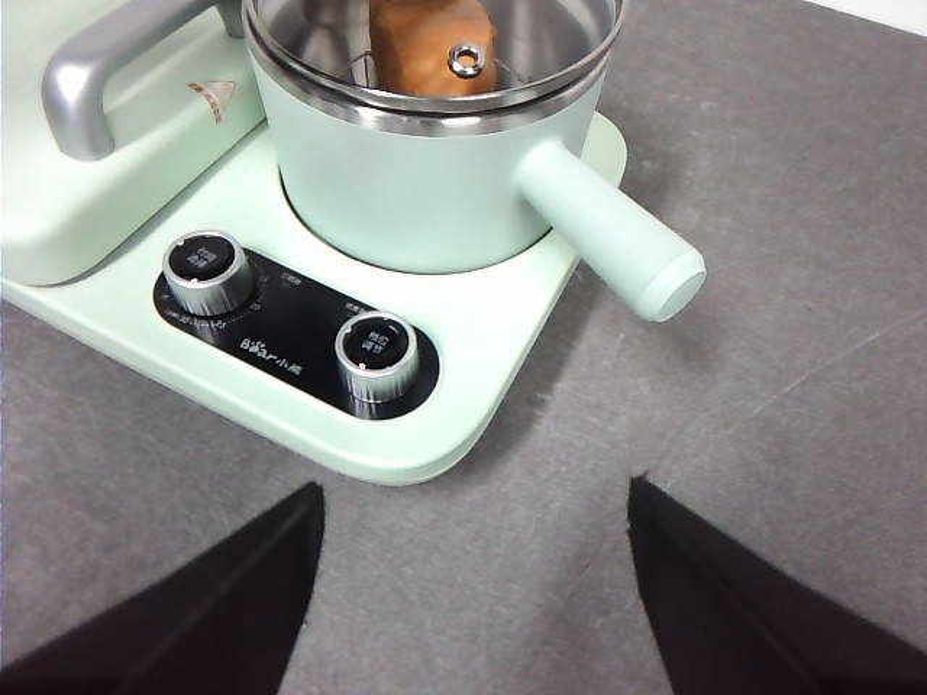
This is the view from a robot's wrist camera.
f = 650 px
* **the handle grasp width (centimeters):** 3
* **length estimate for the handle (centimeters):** 9
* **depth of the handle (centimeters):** 25
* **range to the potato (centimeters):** 28
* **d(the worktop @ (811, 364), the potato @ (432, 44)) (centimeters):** 26
